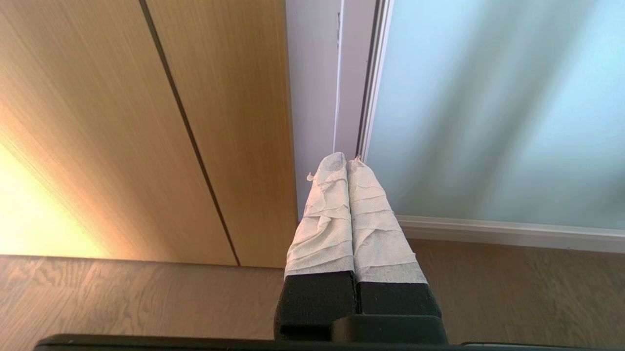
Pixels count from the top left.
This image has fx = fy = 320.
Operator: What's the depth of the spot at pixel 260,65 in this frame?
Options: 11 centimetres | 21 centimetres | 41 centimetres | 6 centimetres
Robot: 41 centimetres
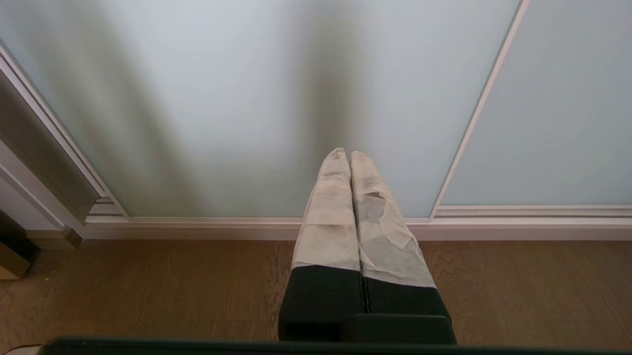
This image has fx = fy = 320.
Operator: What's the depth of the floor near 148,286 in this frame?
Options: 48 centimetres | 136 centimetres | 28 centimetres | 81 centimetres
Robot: 81 centimetres
